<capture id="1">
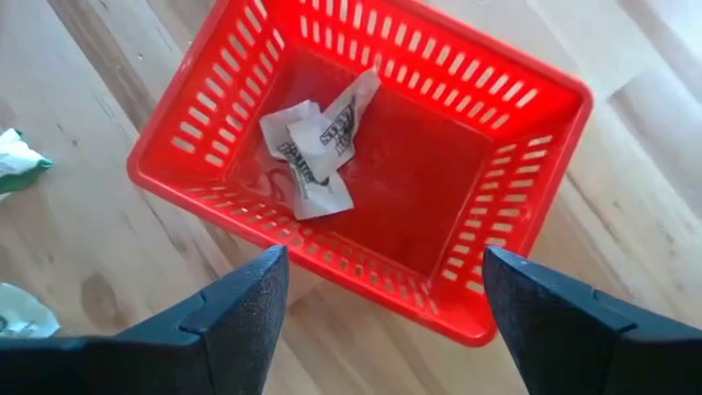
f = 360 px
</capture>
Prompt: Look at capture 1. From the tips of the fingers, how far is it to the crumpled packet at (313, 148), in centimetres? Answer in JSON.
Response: {"value_cm": 8.9}

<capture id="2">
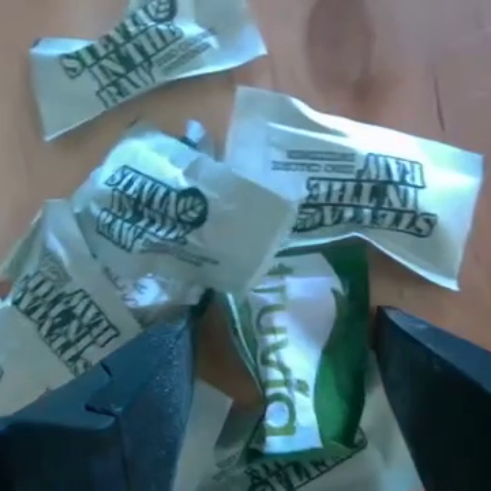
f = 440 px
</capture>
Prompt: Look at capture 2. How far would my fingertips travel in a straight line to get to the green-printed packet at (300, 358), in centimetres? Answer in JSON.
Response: {"value_cm": 1.0}

